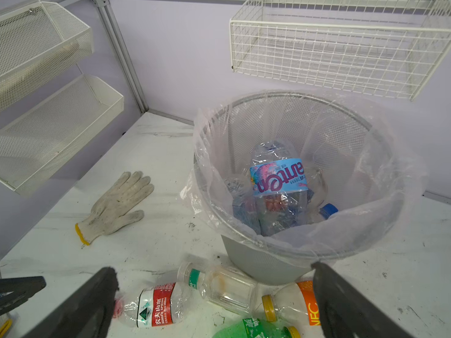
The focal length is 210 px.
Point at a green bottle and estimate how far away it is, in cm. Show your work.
Position in the image: (254, 332)
Opposite edges: (217, 332), (298, 332)
Size in the image = 298 − 217 = 81 px
True size ≈ 14.3 cm
Depth = focal length × true size / size in the image = 210 × 14.3 / 81 = 37.1 cm
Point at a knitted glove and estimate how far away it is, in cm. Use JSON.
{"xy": [130, 189], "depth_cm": 60.8}
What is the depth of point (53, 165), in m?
0.478
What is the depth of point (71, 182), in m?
0.666
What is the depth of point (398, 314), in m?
0.382
